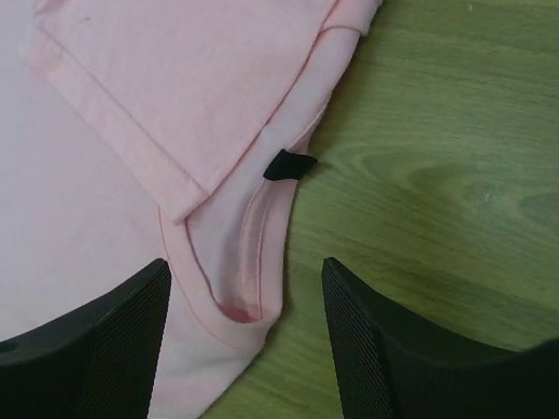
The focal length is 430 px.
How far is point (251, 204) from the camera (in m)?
0.220
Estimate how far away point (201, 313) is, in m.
0.233
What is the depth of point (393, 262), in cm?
19.7
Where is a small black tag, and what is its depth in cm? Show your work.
Pixel: (288, 165)
Edges: (287, 179), (294, 152)
Size in pixels = √((294 − 287)² + (179 − 152)²) = 28 px
Real size ≈ 1.4 cm
Distance from the camera = focal length × real size ÷ size in pixels = 430 × 1.4 ÷ 28 = 21.5 cm
